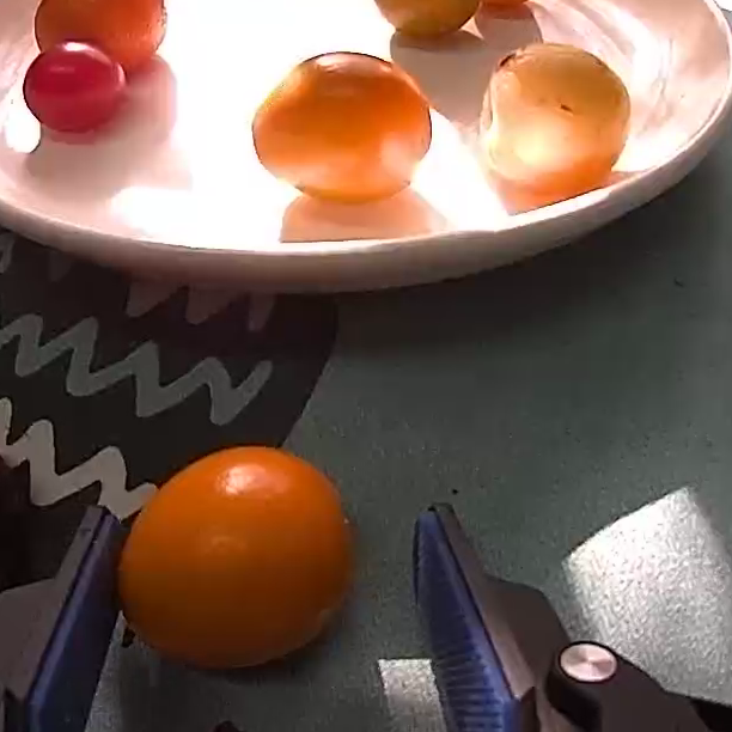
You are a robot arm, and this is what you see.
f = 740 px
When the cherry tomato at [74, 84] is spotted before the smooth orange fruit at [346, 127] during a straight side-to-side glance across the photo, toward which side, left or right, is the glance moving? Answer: right
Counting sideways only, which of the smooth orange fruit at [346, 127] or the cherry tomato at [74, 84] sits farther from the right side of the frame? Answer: the cherry tomato
